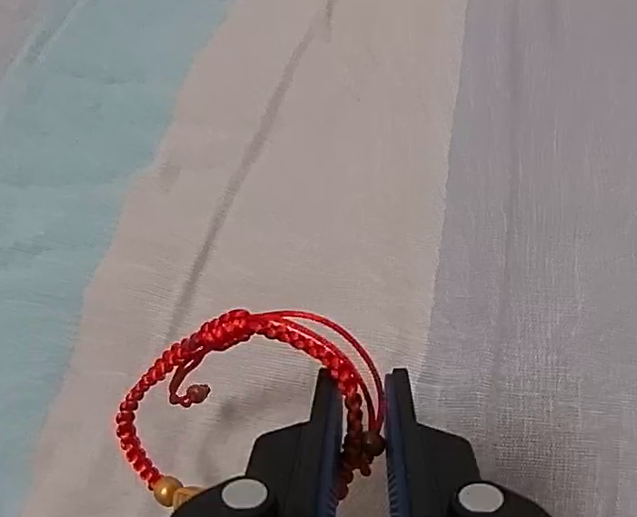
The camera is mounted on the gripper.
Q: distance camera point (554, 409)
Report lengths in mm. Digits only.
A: 186
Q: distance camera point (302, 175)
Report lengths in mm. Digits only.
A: 254
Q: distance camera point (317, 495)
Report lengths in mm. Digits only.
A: 84
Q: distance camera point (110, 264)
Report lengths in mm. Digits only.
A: 242
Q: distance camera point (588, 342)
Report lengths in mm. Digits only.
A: 196
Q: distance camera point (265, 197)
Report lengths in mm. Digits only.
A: 250
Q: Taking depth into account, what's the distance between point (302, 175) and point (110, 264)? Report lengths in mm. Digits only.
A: 97
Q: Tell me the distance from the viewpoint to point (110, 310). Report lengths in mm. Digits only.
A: 230
